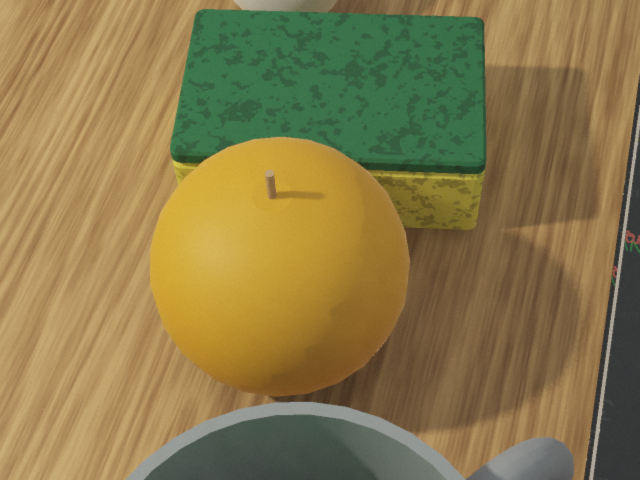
[INFO] the sponge near 346,99 distance from viewpoint: 360 mm
[INFO] range to the point at 442,303: 360 mm
[INFO] the point at 421,6 z-depth: 438 mm
[INFO] the sponge near 346,99 distance from the point at 633,329: 118 mm
